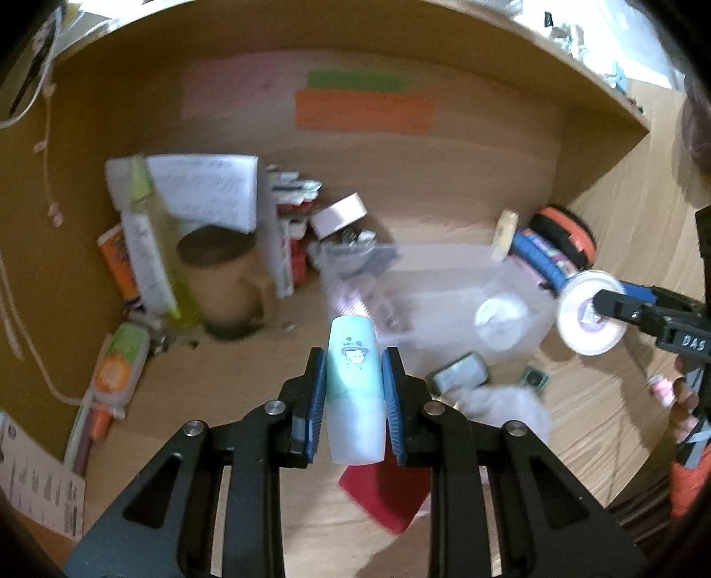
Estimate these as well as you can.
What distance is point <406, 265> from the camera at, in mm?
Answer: Roughly 365 millimetres from the viewpoint.
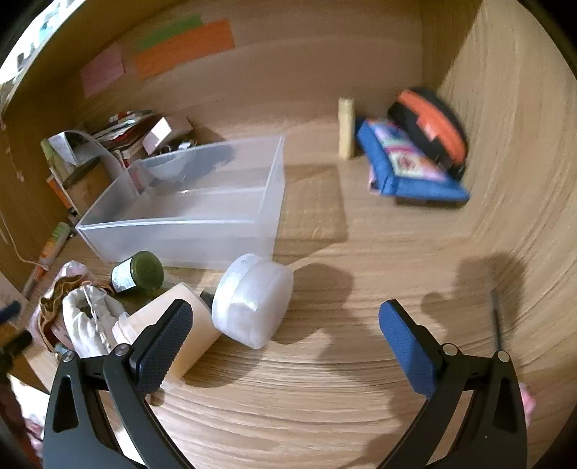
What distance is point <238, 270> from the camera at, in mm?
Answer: Roughly 138 millimetres from the viewpoint.
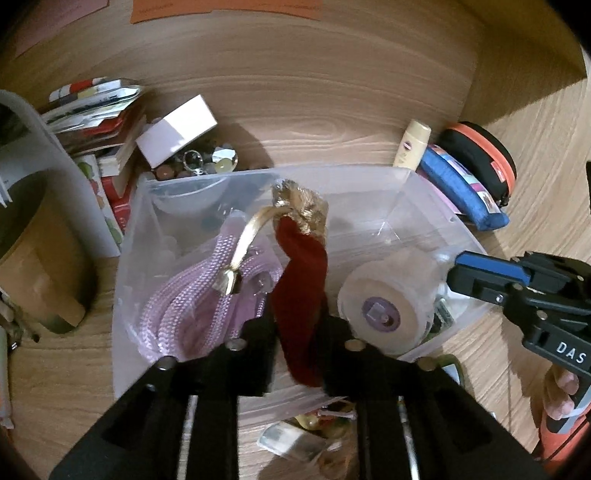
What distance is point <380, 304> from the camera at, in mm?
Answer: Roughly 136 millimetres from the viewpoint.
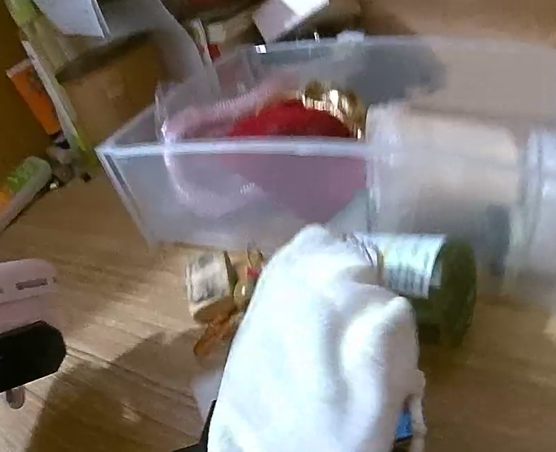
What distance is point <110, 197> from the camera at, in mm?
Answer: Roughly 362 millimetres from the viewpoint.
